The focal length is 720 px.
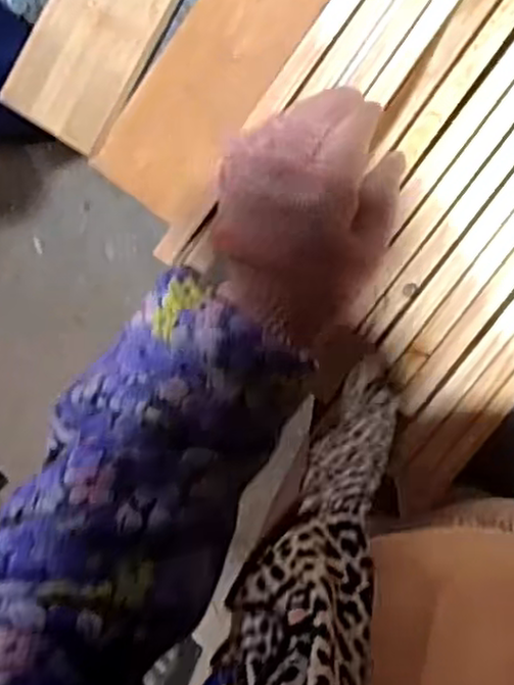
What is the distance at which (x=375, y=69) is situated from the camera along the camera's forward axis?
1.339ft

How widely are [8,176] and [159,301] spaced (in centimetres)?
94.4

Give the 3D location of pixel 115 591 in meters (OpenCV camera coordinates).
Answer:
(-0.060, 0.107, 0.370)

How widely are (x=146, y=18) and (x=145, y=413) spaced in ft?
0.88

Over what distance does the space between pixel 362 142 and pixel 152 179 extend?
20.0cm

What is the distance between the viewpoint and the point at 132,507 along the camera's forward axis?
1.232 feet

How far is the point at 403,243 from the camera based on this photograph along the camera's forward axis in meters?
0.44

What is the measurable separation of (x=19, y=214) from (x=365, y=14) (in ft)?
3.33

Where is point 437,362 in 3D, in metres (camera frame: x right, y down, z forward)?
(0.117, 0.012, 0.464)

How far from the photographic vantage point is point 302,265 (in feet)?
1.22

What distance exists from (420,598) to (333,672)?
67mm

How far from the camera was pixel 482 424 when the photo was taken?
0.47 metres

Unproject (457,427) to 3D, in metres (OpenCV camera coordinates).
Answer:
(0.130, 0.052, 0.472)

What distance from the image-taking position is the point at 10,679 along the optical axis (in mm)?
339

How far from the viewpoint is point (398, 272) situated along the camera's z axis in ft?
1.47

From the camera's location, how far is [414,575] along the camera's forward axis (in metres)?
0.28

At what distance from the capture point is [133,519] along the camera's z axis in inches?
14.59

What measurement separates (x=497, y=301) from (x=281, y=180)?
176 millimetres
